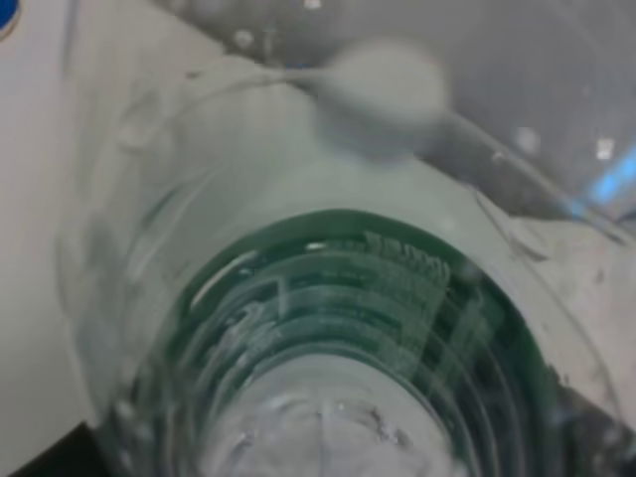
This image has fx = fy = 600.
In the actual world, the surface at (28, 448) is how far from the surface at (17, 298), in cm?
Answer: It comes to 5.8 centimeters.
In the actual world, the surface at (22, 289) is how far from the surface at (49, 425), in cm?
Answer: It comes to 5.6 centimeters.
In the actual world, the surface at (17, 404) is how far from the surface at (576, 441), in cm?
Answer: It comes to 18.9 centimeters.
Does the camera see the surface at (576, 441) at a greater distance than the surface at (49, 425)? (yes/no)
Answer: No.
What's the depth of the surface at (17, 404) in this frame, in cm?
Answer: 20.9 centimeters.
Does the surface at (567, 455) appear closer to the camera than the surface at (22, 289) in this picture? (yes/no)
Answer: Yes.
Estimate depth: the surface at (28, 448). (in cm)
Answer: The surface at (28, 448) sits about 20.2 centimeters away.
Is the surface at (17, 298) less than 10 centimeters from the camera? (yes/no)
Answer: No.
